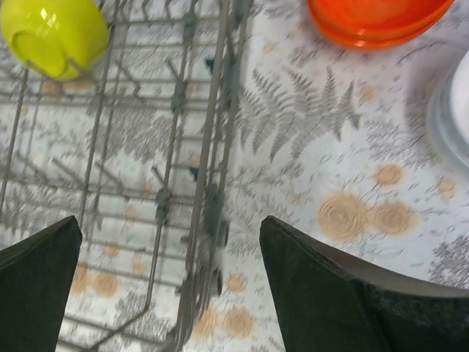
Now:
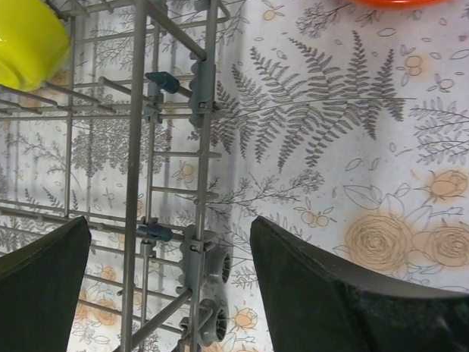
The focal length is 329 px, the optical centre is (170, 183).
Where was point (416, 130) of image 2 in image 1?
[367, 137]
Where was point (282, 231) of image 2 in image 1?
on the gripper
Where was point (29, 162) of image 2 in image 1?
[43, 147]
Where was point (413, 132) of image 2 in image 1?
[365, 138]
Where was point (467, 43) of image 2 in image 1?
[399, 83]
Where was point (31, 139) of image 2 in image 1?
[48, 126]
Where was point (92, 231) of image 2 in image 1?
[100, 209]
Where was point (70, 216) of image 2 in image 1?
[79, 194]
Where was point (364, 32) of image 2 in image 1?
[334, 68]
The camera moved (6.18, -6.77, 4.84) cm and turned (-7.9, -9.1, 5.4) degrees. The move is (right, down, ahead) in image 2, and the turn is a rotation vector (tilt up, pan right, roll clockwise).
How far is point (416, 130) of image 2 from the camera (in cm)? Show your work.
Match in image 1: (367, 137)
Lens distortion: small
Corrected for the turn = (367, 137) rotated by (7.9, 9.1, -5.4) degrees = (447, 56)
Shift in y = 56 - 130 = -74 px
Pixels from centre = 56 - 183 = -127 px
Depth = (focal length · move down - pixels from centre · move ahead) / shift = (329 · (-6.77) - (-127) · 4.84) / (-74) = (-2227.33 - (-614.68)) / (-74) = -1612.65 / (-74) = 21.8 cm
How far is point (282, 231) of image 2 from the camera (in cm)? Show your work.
Match in image 1: it moves with the camera, so can't triangulate
Depth by eye ≈ 12.0 cm
